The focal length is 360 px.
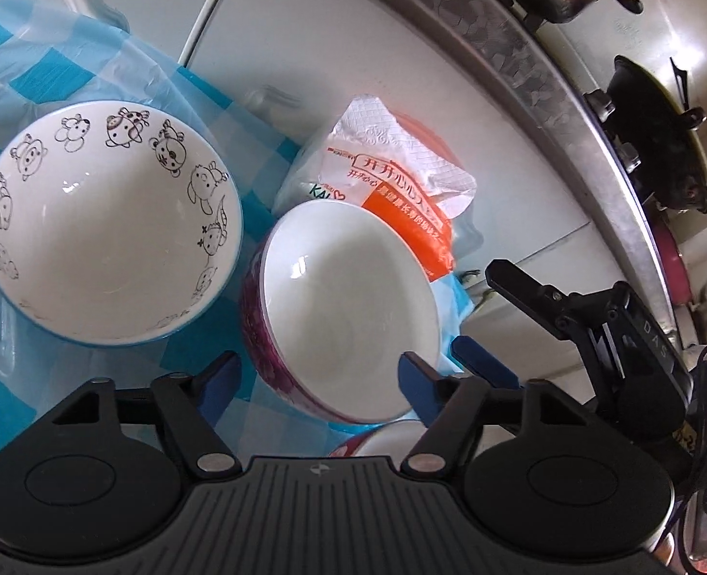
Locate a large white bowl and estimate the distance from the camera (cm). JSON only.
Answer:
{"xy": [106, 221], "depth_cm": 18.3}

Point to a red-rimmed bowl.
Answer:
(378, 442)

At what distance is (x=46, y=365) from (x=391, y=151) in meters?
0.251

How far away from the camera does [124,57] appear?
0.195m

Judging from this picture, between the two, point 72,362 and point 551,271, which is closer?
point 72,362

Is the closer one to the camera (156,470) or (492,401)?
(156,470)

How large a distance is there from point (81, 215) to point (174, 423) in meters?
0.181

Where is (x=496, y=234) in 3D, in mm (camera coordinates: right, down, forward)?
(141, -51, 331)

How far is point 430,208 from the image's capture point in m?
0.255

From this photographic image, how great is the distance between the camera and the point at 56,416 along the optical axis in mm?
61

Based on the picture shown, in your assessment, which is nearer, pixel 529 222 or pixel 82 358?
pixel 82 358

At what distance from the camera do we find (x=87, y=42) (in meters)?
0.175

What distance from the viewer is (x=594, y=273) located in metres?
0.357

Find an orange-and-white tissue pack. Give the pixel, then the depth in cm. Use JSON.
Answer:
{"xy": [392, 182], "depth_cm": 24.3}

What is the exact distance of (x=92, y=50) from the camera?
18.2 centimetres

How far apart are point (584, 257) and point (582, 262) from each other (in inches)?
0.45

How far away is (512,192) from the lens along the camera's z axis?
283mm

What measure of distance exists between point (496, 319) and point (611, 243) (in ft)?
0.662

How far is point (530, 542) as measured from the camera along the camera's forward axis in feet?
0.130

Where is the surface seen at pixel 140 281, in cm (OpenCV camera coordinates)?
(-12.6, -0.3, 18.7)
